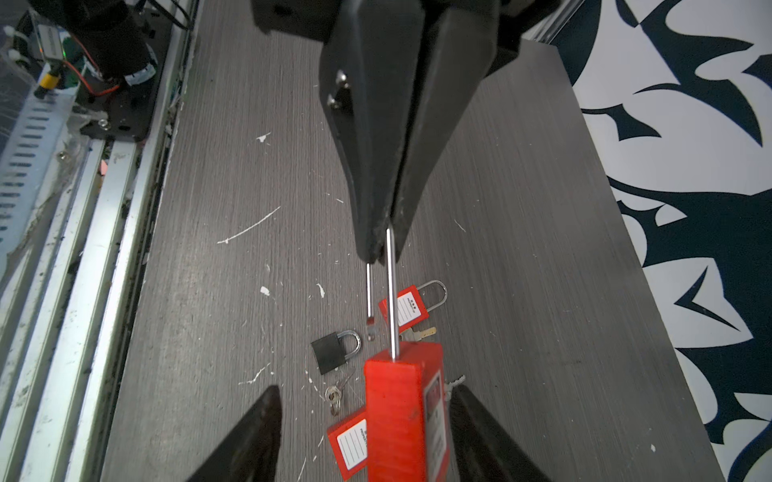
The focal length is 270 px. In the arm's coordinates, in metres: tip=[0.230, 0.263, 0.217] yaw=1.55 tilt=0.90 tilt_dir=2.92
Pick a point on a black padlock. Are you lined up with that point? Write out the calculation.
Black padlock: at (331, 354)
Going straight down, the gripper lands at: (365, 397)
Error right in the image ≈ 0.014 m (measured in the arm's xy plane; from this camera angle, the point appears left of the landing spot)
Error up in the image ≈ 0.021 m
Image right, in the arm's axes = (cos(yaw), sin(yaw)) = (cos(1.55), sin(1.55)) = (0.021, 1.000)
Image up, in the arm's axes = (-sin(yaw), cos(yaw)) = (-1.000, 0.021)
Move = error right × image right + error up × image up = 0.014 × (0.021, 1.000) + 0.021 × (-1.000, 0.021) = (-0.021, 0.014) m
Target = tip + move = (0.230, 0.263) + (-0.021, 0.014) = (0.209, 0.277) m
Length of the move = √((-0.021)² + 0.014²) = 0.025 m
Lined up (within 0.02 m)? 0.025 ≥ 0.02, so no
